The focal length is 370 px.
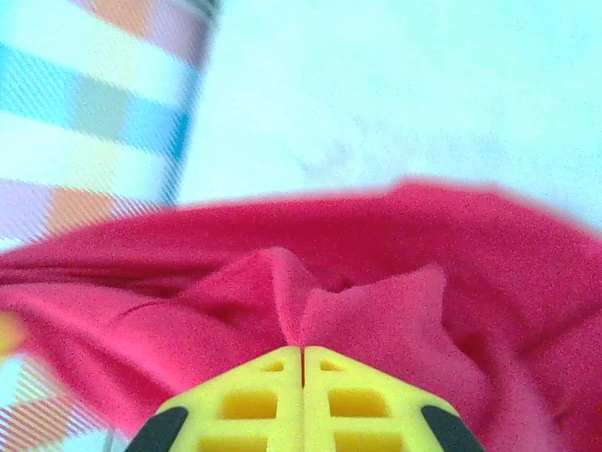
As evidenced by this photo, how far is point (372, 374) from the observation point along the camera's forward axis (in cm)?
7.4

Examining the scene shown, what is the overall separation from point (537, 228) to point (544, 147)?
0.239ft

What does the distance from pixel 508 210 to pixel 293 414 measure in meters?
0.244

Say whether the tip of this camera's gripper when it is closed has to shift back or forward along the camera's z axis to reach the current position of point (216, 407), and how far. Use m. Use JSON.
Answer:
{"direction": "back", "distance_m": 0.028}

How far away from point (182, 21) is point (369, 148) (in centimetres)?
47.4

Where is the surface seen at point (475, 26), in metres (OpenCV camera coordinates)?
(0.156, -0.175, 0.320)

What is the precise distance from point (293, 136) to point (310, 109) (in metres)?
0.038

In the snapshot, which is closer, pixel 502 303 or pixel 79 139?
pixel 502 303

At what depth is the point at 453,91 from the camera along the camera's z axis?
0.327m

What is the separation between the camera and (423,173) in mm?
338

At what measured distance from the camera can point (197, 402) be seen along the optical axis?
0.065 meters

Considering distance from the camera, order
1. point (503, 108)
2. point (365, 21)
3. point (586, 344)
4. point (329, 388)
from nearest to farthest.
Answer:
point (329, 388), point (586, 344), point (503, 108), point (365, 21)

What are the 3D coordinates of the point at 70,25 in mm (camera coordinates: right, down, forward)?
(-326, -289, 526)

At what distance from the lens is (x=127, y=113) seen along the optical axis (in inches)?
23.87

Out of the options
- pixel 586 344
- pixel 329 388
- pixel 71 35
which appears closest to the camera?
pixel 329 388

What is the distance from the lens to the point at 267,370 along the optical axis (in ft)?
0.257

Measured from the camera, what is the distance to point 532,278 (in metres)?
0.246

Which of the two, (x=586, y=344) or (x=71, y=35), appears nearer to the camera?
(x=586, y=344)

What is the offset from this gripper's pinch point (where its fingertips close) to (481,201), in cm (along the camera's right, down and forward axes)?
(12.7, -5.3, 16.4)

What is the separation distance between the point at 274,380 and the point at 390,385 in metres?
0.022

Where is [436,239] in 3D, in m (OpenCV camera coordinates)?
(0.101, 0.009, 0.265)

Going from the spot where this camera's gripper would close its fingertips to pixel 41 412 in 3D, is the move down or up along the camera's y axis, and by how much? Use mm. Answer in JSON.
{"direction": "down", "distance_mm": 267}

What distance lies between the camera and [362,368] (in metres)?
0.077

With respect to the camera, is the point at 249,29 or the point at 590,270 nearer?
the point at 590,270

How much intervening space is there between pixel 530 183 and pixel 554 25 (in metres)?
0.122

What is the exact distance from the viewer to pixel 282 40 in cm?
48.4

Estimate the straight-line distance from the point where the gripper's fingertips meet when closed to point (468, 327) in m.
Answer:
0.208
